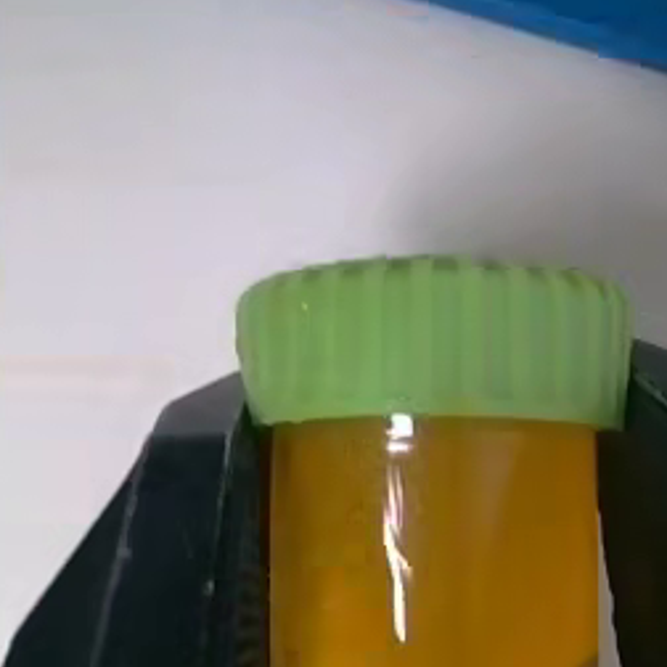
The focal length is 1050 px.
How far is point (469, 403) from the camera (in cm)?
7.8
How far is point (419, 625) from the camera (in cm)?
7.9
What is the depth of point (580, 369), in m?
0.081
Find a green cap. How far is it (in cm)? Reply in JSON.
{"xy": [430, 337], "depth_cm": 7.8}
